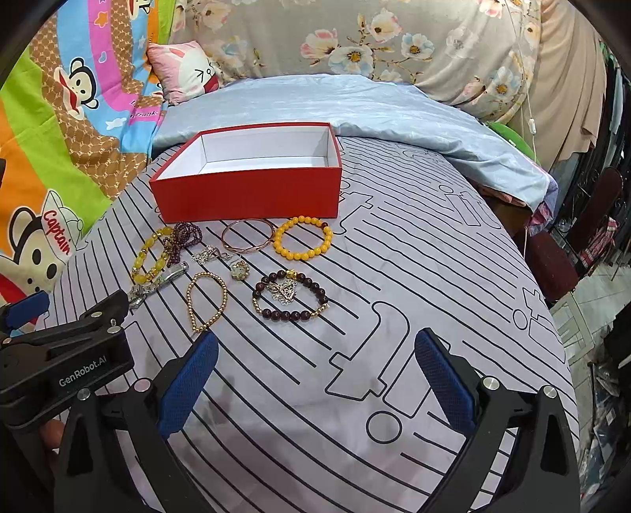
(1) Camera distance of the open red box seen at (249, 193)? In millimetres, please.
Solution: 256
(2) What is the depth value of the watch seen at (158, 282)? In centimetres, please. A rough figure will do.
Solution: 21
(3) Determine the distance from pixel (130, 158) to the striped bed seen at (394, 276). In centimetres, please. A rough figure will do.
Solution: 62
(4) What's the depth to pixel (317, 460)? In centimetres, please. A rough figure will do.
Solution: 12
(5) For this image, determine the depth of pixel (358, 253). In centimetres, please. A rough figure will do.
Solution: 25
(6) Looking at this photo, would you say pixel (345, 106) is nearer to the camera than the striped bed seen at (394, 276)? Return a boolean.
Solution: false
